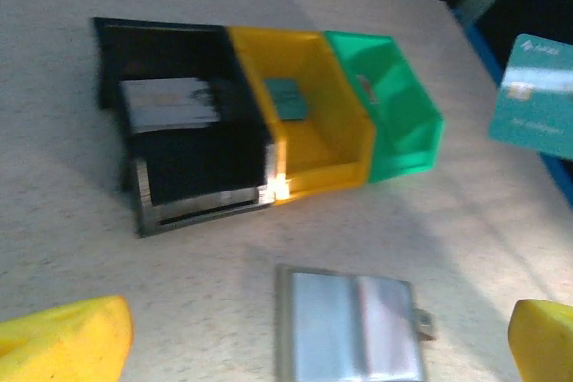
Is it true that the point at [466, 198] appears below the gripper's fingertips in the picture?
No.
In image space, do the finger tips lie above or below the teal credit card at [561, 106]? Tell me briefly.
In the camera image, the finger tips are below the teal credit card at [561, 106].
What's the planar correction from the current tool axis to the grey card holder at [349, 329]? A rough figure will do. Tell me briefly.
It's 3 cm to the right and 22 cm down.
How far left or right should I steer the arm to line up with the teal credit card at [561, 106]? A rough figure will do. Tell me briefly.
12 cm to the right, approximately.
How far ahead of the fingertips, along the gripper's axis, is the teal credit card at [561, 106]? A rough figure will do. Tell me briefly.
The teal credit card at [561, 106] is 12 cm ahead.
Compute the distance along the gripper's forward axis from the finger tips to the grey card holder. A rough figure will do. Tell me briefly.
Something like 19 cm.
